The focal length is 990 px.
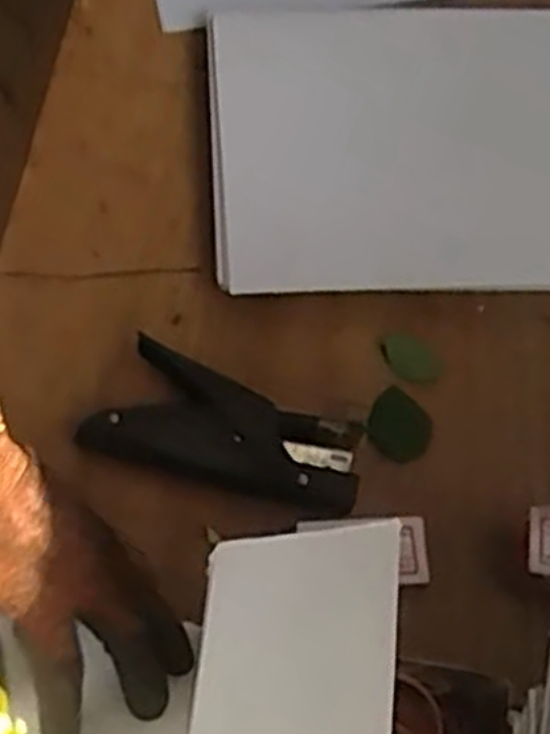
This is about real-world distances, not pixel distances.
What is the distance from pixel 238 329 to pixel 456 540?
0.182 meters

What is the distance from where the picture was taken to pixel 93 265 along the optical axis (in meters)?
0.618

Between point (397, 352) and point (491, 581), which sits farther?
point (397, 352)

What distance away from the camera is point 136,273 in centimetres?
61.6

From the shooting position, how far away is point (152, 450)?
555 millimetres

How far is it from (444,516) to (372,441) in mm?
60

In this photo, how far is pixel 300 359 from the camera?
0.606 m

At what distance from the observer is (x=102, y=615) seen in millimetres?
449

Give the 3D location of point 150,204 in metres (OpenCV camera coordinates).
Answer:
(-0.081, -0.105, 0.649)

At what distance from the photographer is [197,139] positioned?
2.192 ft

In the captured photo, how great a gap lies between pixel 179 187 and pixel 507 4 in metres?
0.284

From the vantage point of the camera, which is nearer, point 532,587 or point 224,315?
point 532,587

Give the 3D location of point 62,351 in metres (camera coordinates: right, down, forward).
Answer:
(-0.126, -0.009, 0.586)

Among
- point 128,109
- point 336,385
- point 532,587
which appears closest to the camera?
point 532,587

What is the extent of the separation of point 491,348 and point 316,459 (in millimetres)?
145

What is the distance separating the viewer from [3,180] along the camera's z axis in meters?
1.860

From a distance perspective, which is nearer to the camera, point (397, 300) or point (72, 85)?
point (397, 300)

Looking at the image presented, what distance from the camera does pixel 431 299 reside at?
62.6cm

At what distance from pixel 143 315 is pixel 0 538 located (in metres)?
0.216

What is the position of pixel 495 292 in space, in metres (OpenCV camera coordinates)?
(0.137, -0.045, 0.630)

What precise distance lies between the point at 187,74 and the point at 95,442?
0.290 m

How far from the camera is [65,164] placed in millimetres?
659

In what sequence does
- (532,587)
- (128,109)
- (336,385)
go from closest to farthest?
(532,587)
(336,385)
(128,109)
